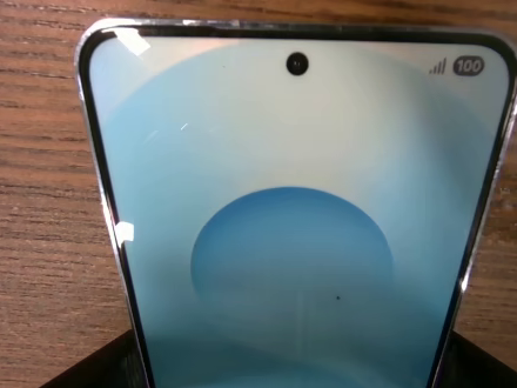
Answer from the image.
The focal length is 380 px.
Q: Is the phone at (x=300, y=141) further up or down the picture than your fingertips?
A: up
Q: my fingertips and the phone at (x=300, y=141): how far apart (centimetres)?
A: 5.4 centimetres
